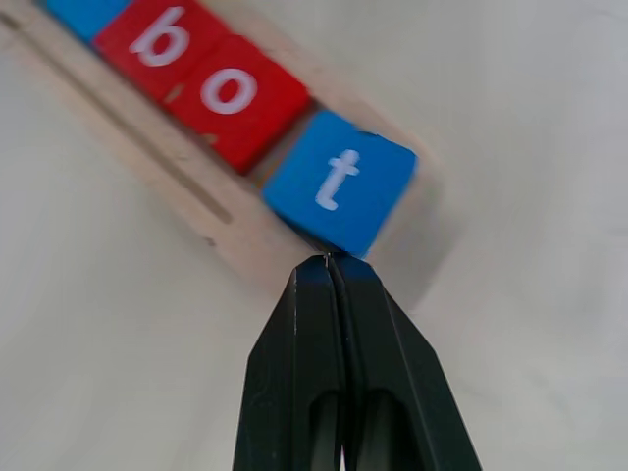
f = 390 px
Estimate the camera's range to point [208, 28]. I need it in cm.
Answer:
Somewhere near 11.6 centimetres.
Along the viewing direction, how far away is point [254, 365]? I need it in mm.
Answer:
63 millimetres, roughly.
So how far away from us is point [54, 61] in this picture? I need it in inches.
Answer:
It's about 4.8 inches away.
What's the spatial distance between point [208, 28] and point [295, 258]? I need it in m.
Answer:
~0.074 metres
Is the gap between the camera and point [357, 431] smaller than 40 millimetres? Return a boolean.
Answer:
False
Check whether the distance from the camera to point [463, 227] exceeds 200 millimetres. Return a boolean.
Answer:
False
